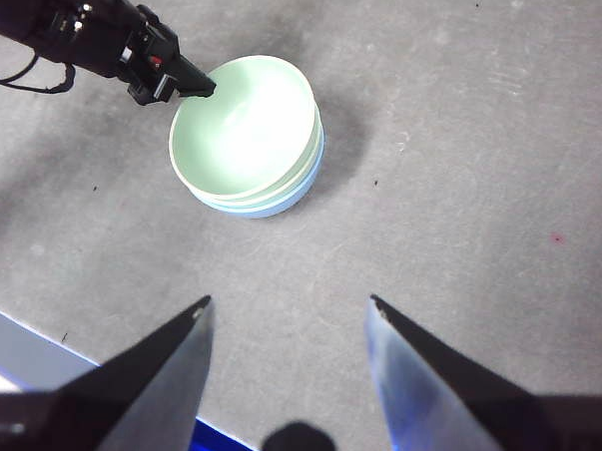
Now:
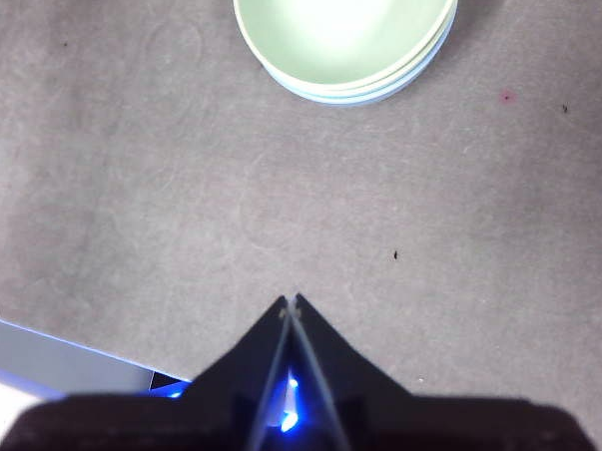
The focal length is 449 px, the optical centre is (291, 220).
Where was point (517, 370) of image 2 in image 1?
out of view
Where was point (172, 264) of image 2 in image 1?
[242, 323]
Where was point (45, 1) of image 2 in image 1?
hidden
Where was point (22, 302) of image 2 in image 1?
[91, 333]
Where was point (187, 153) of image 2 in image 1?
[276, 230]
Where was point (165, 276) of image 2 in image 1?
[233, 333]
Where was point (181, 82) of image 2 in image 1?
hidden
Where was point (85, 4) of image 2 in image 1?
hidden
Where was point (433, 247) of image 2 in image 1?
[486, 352]
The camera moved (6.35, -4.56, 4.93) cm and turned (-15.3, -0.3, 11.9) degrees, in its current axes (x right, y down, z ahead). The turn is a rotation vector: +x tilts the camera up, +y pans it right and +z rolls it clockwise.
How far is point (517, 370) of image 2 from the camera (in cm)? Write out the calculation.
Match in image 1: out of view, so can't triangulate
Estimated depth ≈ 29.8 cm
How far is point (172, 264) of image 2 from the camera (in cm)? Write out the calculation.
Match in image 1: (242, 323)
Lens distortion: small
Corrected for the turn = (242, 323) rotated by (15.3, 0.3, -11.9) degrees = (255, 210)
Shift in x = 255 - 172 = 83 px
Pixels from centre = 255 - 291 = -36 px
Depth = (focal length * move right - pixels from centre * move ahead) / shift = (449 * 6.35 - (-36) * 4.93) / 83 = (2851.15 - (-177.48)) / 83 = 3028.63 / 83 = 36.5 cm
